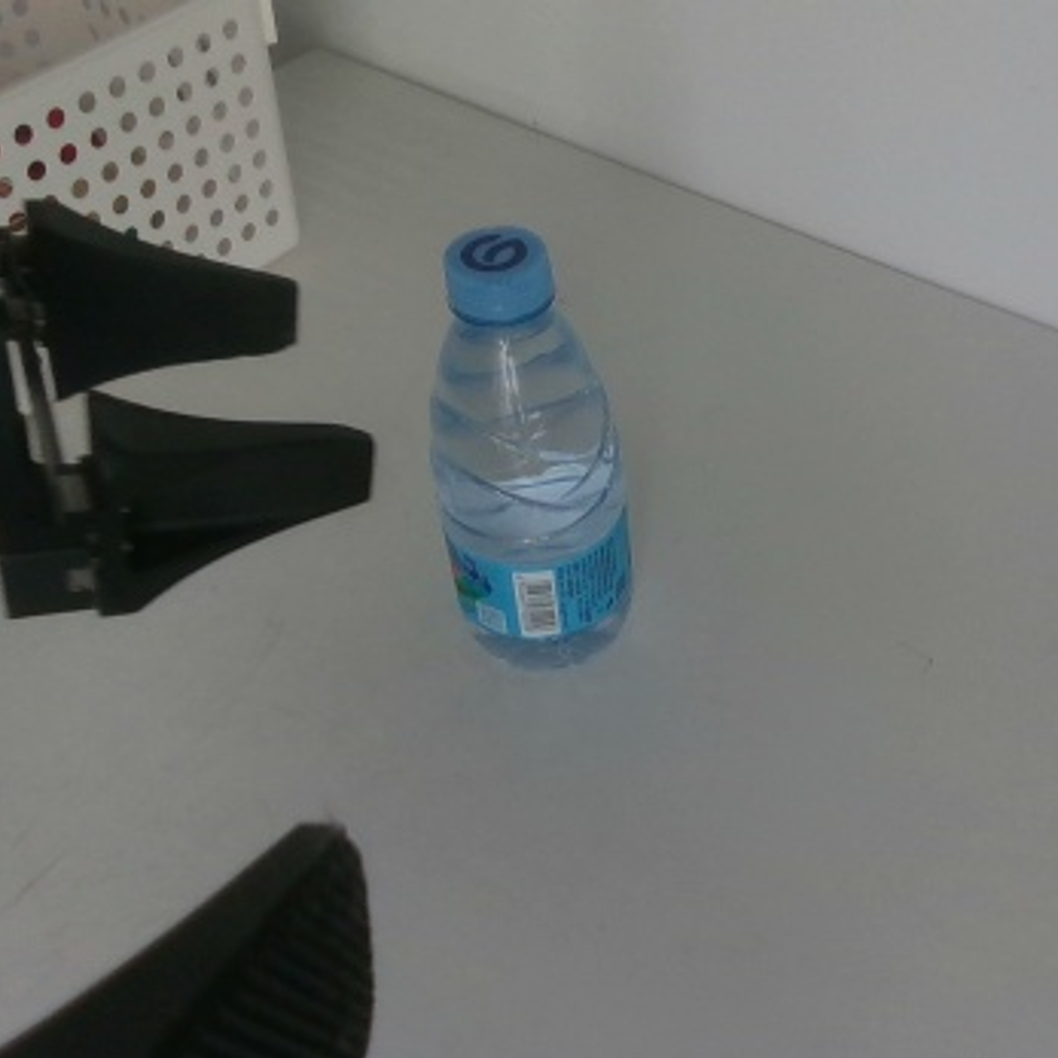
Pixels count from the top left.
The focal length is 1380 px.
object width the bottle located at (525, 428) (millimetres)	58
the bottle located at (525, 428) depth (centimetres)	43
